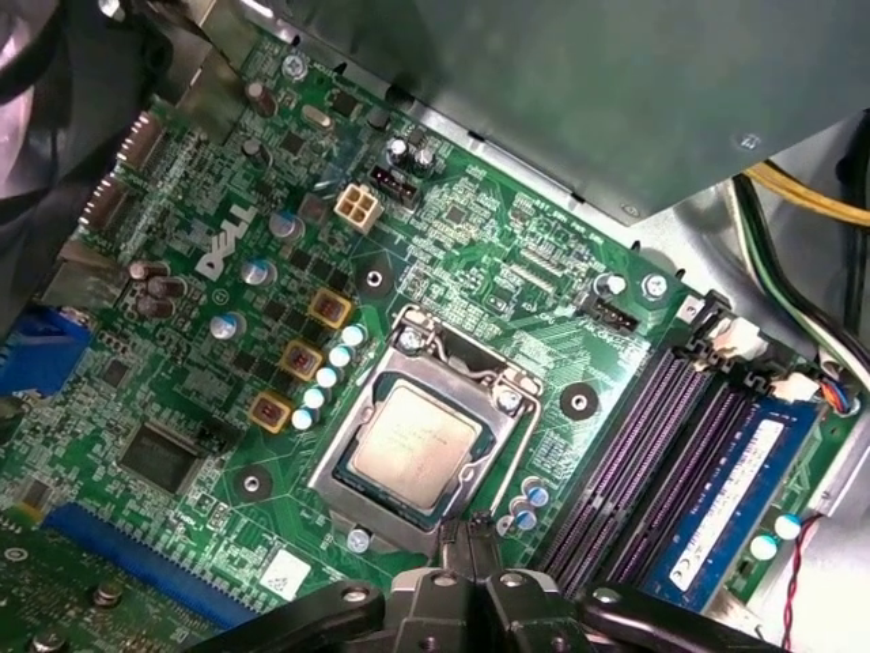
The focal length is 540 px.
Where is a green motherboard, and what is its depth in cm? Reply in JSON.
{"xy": [472, 250], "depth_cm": 17.1}
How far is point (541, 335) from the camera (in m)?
0.171
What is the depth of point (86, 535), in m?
0.161
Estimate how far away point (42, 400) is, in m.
0.168
